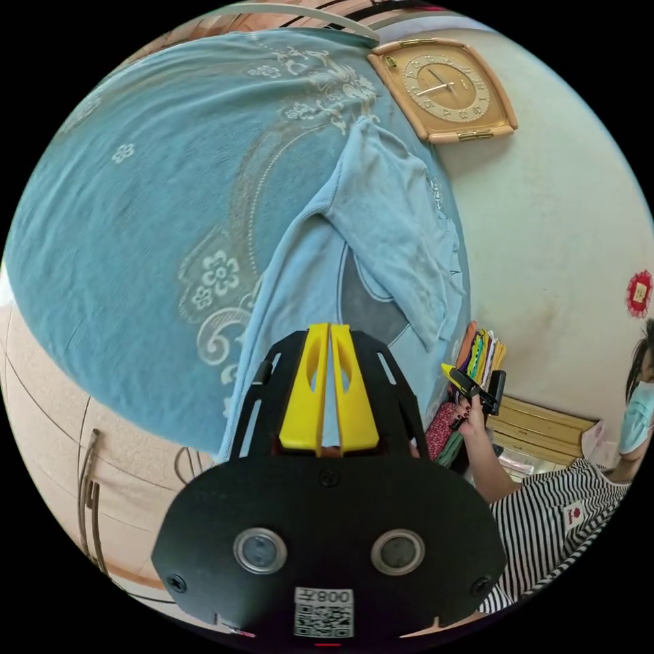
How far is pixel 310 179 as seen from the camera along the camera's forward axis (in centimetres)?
27.6

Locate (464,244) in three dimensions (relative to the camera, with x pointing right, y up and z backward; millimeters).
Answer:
(857, 541, -951)

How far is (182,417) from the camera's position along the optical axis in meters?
0.210

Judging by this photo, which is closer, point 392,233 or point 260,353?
point 260,353

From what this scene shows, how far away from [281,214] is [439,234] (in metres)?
0.719

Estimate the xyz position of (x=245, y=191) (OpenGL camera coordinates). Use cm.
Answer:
(-12.1, 20.0, -21.5)

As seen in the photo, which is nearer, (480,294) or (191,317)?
(191,317)

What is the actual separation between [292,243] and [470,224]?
116.5 centimetres

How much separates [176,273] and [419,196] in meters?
0.737

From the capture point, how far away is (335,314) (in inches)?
14.31

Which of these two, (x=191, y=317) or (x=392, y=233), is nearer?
(x=191, y=317)

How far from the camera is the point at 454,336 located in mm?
1078

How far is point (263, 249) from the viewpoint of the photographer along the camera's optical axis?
0.256 meters

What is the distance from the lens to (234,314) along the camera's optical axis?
246 mm

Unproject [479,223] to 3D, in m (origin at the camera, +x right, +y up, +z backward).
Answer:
(0.881, 0.624, -0.797)

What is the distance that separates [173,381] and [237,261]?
0.187m

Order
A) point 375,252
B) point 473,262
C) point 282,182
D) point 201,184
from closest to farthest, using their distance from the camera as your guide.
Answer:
point 201,184 < point 282,182 < point 375,252 < point 473,262

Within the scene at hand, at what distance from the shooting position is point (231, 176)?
19.4 cm

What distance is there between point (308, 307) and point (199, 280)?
17.8 cm

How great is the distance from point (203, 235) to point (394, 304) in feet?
1.511

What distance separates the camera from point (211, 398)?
23.9 cm

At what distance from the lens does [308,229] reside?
29.0 centimetres

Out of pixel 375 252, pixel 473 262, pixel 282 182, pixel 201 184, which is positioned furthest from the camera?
pixel 473 262
